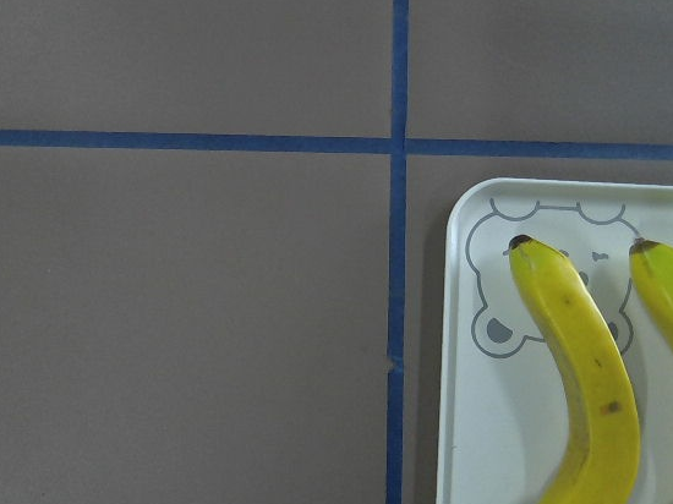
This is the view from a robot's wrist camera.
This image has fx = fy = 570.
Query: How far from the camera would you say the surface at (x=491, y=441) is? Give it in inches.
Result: It's about 13.9 inches away.
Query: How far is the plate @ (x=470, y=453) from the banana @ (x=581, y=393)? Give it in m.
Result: About 0.076 meters.
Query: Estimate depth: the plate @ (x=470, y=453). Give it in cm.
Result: The plate @ (x=470, y=453) sits about 35.2 centimeters away.
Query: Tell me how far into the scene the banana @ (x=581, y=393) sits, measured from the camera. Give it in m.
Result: Looks like 0.328 meters.
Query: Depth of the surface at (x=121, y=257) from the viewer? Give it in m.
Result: I'd estimate 0.347 meters.
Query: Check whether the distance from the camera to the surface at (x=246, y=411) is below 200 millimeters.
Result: No
